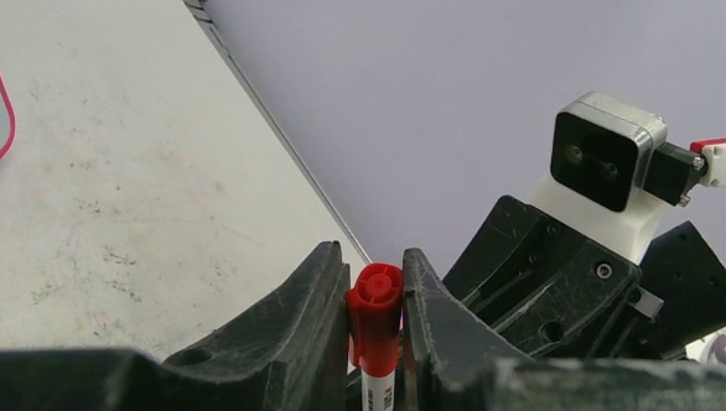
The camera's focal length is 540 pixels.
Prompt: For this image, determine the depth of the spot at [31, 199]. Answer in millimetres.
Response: I'd say 470 mm.

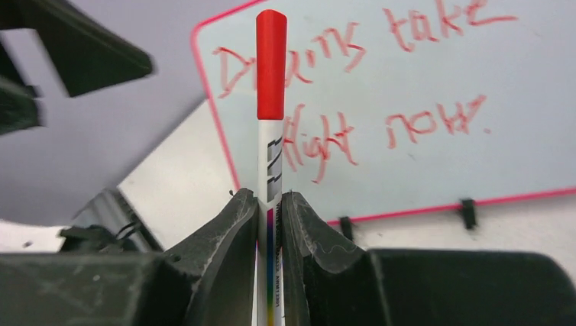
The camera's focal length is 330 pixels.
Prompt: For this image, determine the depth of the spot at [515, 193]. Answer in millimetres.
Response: I'd say 370 mm.

